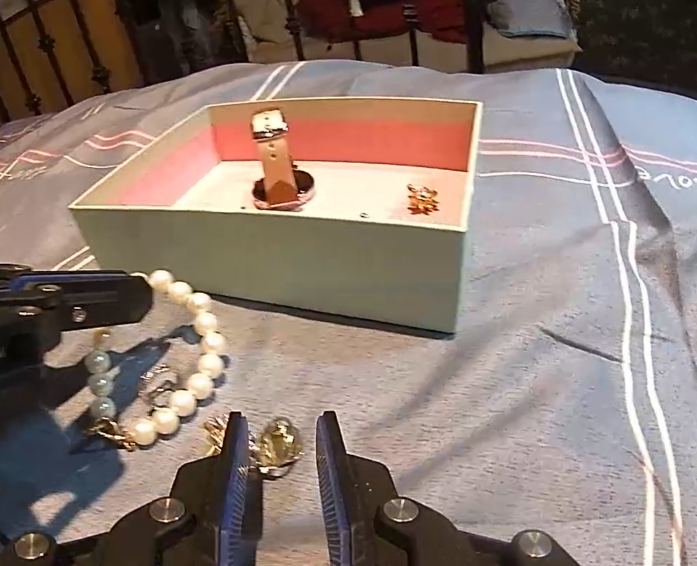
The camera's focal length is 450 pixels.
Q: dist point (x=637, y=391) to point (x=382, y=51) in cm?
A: 126.5
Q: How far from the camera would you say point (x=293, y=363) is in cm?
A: 17.0
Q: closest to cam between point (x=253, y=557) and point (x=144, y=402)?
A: point (x=253, y=557)
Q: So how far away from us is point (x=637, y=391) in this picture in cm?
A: 14.6
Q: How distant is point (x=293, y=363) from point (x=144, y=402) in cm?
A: 6.1
